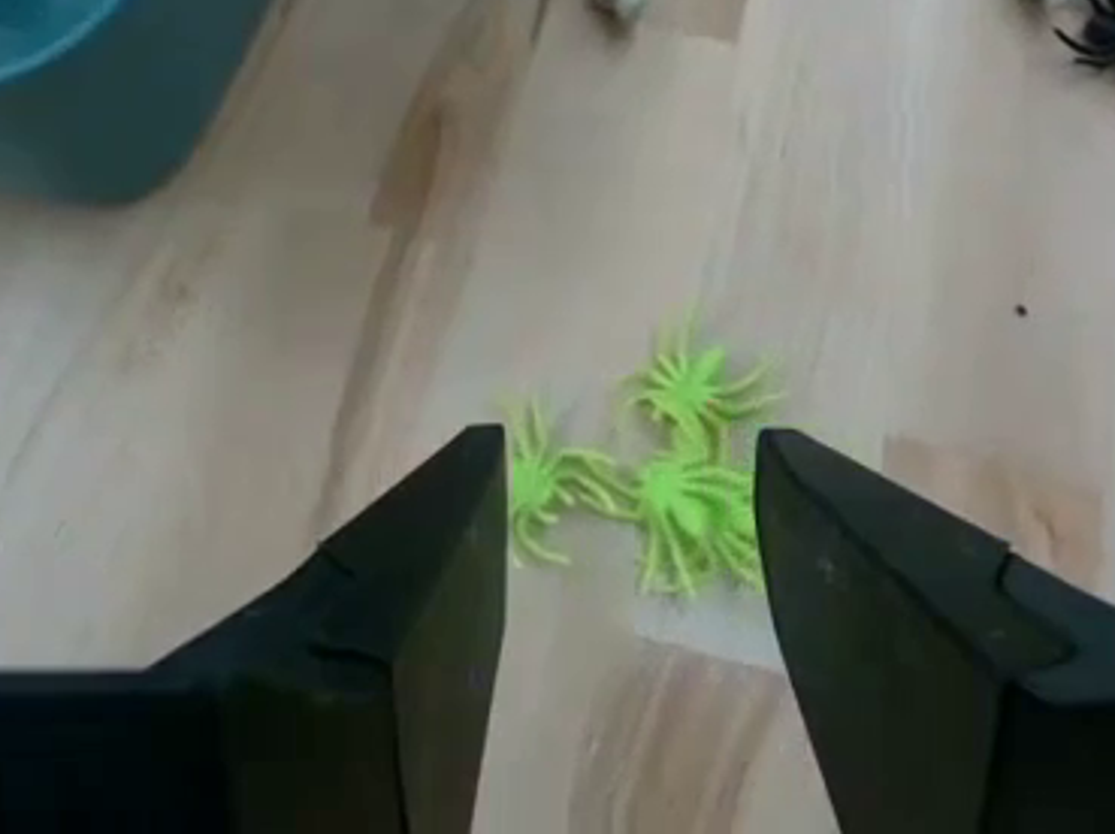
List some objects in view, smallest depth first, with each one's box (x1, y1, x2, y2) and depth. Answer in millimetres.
1. green plastic spider: [622, 432, 761, 595]; 180 mm
2. green plastic spider: [508, 405, 622, 565]; 182 mm
3. green plastic spider: [629, 320, 780, 453]; 189 mm

